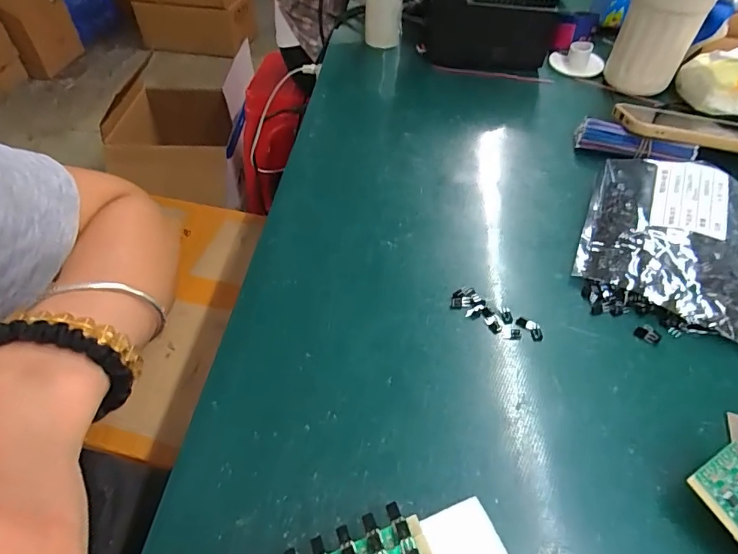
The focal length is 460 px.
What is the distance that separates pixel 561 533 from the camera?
8.92 inches

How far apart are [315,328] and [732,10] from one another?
23.60 inches

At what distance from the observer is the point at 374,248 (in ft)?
1.166

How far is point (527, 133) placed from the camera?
48.0 cm

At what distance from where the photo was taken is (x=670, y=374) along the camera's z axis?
28.7cm

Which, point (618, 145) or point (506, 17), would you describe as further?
point (506, 17)

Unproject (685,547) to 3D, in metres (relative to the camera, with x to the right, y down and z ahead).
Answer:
(0.154, 0.132, 0.221)

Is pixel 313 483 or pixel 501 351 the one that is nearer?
pixel 313 483

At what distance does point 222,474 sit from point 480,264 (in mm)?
223

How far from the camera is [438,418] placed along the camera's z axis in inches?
10.30

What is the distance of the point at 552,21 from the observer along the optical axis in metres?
0.532

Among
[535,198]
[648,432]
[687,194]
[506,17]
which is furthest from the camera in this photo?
[506,17]

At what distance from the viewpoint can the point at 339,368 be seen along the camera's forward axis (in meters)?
0.284

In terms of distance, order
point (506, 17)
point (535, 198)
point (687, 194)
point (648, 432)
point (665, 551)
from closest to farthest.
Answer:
point (665, 551) < point (648, 432) < point (687, 194) < point (535, 198) < point (506, 17)

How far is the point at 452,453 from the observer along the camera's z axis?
0.249 m

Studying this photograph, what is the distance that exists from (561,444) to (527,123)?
0.354 meters

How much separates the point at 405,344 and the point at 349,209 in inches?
5.50

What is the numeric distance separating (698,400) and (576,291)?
9.9 centimetres

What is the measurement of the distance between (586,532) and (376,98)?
1.511 ft

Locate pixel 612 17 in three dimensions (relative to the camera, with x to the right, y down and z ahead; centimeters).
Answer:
(34.5, -36.7, 63.6)

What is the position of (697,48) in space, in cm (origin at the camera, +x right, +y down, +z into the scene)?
(37.4, -26.0, 51.1)

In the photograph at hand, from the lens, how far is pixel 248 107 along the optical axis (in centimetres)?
111.6

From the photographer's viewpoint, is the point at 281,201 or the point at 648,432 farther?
the point at 281,201
